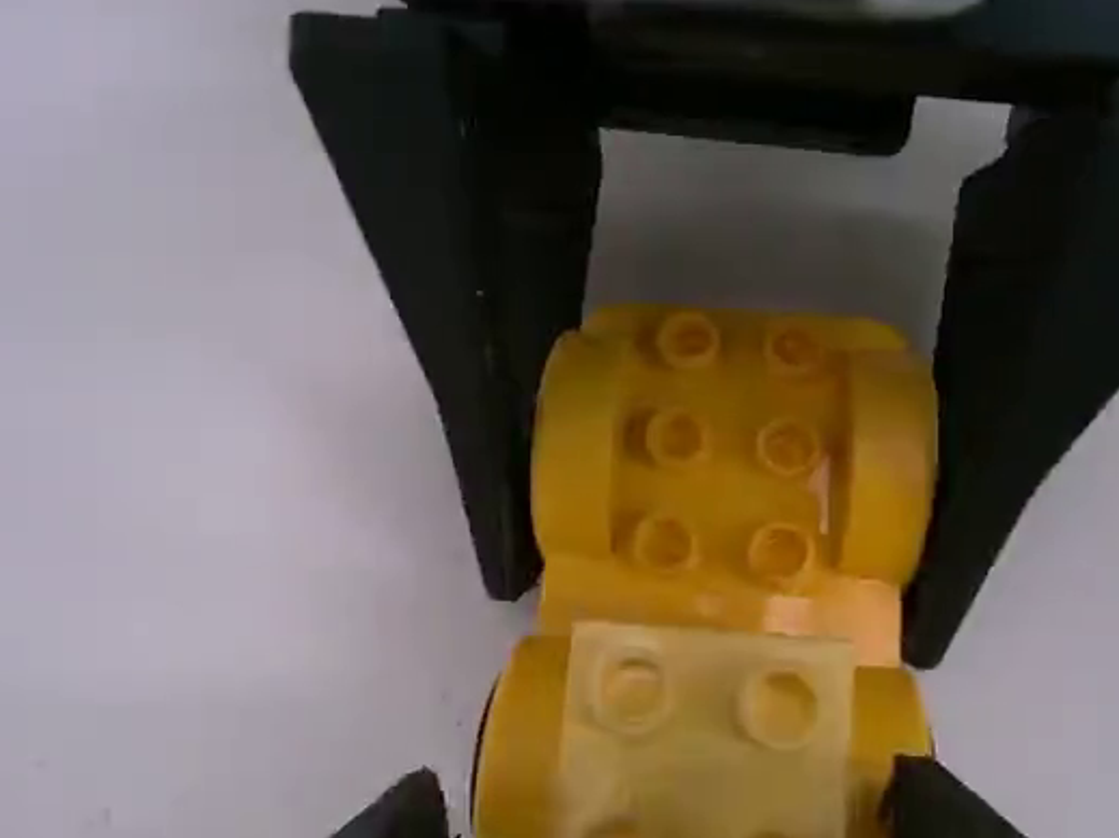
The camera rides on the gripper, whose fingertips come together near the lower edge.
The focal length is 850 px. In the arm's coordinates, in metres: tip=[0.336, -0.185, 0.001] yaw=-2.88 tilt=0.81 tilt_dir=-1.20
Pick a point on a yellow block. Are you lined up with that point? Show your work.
Yellow block: pixel (699, 826)
Spot straight below the gripper: (671, 811)
Error right in the image: about 0.003 m
Error up in the image: about -0.002 m
Image right, in the arm's axes = (cos(yaw), sin(yaw)) = (cos(-2.88), sin(-2.88)) = (-0.966, -0.259)
Image up, in the arm's axes = (-sin(yaw), cos(yaw)) = (0.259, -0.966)
Move = error right * image right + error up * image up = 0.003 * (-0.966, -0.259) + (-0.002) * (0.259, -0.966) = (-0.003, 0.001) m
New position = tip + move = (0.336, -0.185) + (-0.003, 0.001) = (0.333, -0.184) m
Length of the move = sqrt((-0.003)^2 + 0.001^2) = 0.003 m
Lined up (within 0.02 m)? 0.003 < 0.02, so yes
